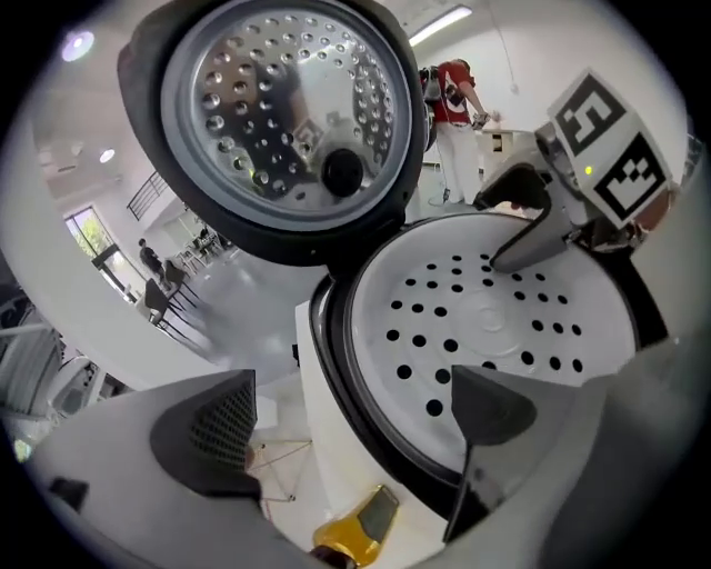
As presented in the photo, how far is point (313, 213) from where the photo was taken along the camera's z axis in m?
0.144

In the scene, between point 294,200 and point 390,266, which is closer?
point 294,200

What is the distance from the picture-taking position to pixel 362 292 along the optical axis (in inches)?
5.77

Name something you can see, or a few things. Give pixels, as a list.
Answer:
- tray (500, 323)

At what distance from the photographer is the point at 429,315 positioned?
15.4cm

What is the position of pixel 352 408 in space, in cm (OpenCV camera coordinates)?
(-0.2, 8.1, 9.4)

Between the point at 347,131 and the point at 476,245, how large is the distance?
0.195 meters

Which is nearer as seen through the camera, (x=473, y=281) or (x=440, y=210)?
(x=473, y=281)

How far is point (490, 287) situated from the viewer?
15.8 centimetres

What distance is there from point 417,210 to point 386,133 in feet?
6.018

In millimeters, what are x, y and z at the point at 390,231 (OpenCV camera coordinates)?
(44, -68, 207)

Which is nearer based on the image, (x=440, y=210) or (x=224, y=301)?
(x=440, y=210)

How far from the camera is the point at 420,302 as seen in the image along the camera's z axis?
0.166m

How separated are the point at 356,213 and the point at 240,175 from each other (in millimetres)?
113

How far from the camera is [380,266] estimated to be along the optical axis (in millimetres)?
165

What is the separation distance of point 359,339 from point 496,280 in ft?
0.556

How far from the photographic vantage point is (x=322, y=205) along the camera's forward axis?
147mm

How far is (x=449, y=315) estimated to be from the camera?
0.150 metres
